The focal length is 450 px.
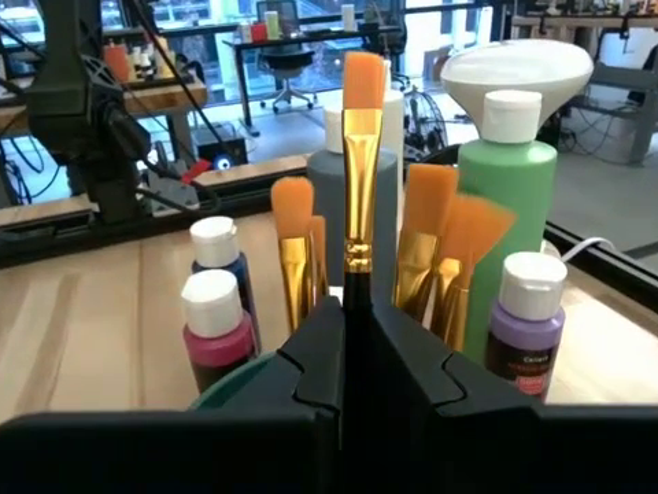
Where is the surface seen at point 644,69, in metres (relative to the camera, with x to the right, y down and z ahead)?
(1.886, -1.059, 2.666)

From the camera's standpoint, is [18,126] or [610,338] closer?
[610,338]

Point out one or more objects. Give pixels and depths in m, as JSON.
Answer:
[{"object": "orange-bristled brush", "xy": [361, 124], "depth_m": 0.095}]

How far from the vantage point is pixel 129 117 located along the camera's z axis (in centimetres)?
42.9

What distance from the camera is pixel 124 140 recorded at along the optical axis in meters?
0.427

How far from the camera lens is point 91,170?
1.438 feet

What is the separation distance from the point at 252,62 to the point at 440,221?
4.425 m

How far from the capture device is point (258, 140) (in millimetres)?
3640

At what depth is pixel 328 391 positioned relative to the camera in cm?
6.3

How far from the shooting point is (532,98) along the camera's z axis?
0.222 metres

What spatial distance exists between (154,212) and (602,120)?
340.5cm

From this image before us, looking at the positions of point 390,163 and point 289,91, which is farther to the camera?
point 289,91

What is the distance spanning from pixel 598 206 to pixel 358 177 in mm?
2612

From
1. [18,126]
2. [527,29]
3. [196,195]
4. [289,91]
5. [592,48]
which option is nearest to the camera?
[196,195]

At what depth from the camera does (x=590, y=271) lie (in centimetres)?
36.4

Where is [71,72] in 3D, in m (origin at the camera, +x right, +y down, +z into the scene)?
(-0.232, -0.158, 0.393)

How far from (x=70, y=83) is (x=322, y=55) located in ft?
14.361

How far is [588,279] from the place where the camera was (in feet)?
1.177
